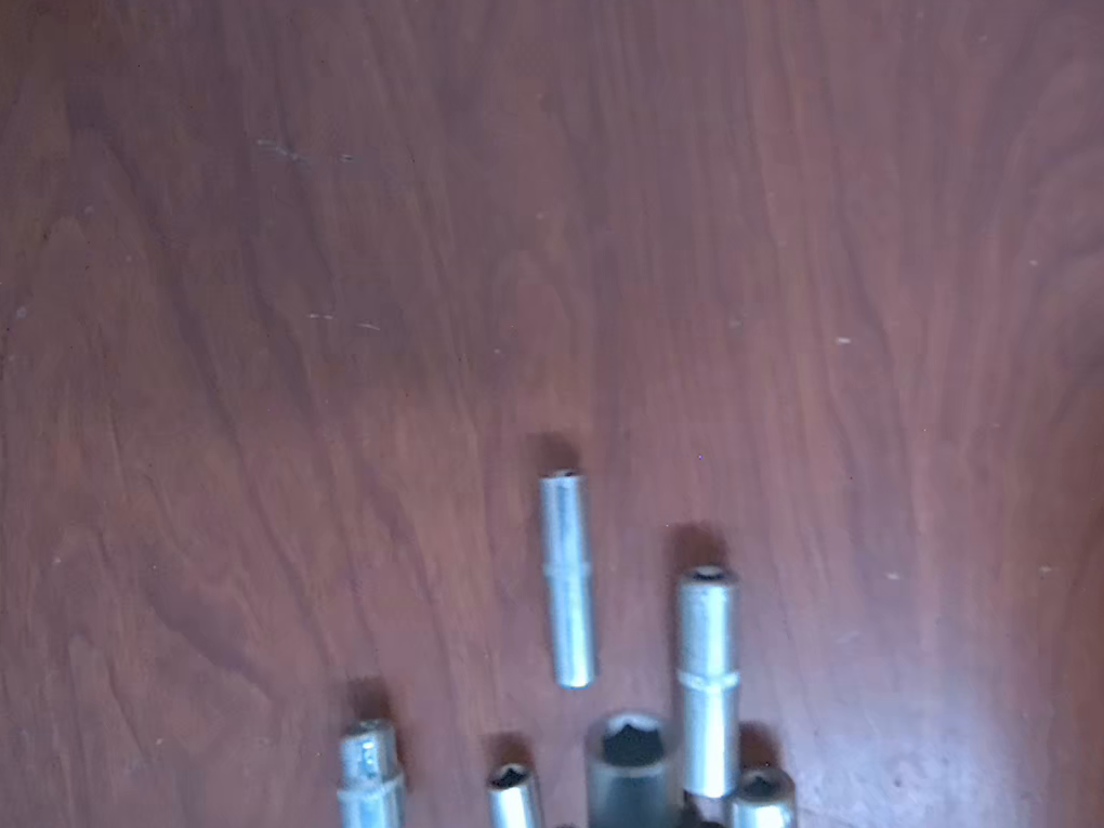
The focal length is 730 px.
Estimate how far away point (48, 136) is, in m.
0.172
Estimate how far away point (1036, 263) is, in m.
0.175
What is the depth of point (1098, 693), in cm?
18.4
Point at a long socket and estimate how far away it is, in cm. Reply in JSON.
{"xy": [566, 561], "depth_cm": 17.3}
